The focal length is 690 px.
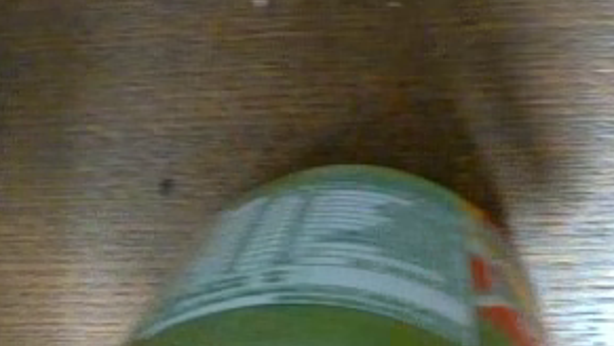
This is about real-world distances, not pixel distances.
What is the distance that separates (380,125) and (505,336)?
0.046 metres

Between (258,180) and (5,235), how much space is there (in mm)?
54

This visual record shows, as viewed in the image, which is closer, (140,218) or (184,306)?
(184,306)

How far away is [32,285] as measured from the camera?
143 mm

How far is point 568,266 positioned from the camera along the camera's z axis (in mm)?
121

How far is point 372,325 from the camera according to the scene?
0.073 m

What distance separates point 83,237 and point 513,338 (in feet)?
0.287

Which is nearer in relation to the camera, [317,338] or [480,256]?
[317,338]

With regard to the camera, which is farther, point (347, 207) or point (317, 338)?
point (347, 207)

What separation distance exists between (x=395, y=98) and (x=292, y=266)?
4.3cm

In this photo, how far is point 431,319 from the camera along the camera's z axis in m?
0.077

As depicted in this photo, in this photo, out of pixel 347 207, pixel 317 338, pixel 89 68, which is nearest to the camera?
pixel 317 338

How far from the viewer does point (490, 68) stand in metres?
0.112

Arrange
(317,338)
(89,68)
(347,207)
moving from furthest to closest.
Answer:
1. (89,68)
2. (347,207)
3. (317,338)

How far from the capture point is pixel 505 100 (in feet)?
0.371

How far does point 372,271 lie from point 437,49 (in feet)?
0.149

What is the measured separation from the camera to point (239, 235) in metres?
0.099

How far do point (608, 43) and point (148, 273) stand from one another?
0.094 m

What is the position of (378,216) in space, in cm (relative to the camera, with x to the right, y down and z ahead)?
(1.0, 0.6, 9.7)

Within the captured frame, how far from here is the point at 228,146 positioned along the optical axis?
0.409 feet

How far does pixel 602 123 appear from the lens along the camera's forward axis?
11.2 cm

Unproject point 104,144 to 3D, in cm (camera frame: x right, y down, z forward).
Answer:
(-3.7, -0.5, 12.9)

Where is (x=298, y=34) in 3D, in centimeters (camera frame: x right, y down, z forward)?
(-0.1, -2.3, 11.5)
